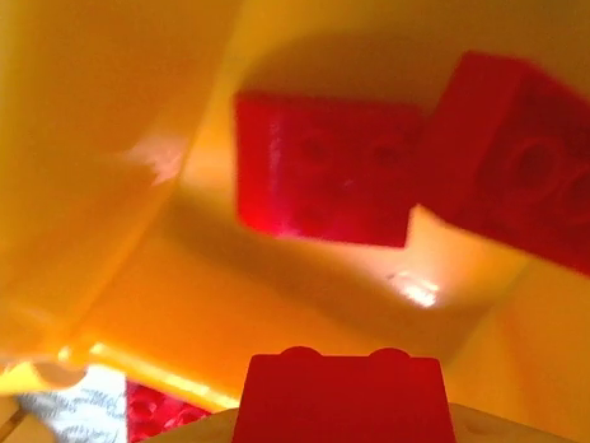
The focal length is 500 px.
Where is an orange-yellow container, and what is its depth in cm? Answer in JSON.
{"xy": [88, 242], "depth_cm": 9.9}
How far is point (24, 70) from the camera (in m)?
0.061
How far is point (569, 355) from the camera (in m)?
0.113
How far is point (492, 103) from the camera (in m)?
0.095
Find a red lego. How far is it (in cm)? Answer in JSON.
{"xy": [529, 168], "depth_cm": 9.8}
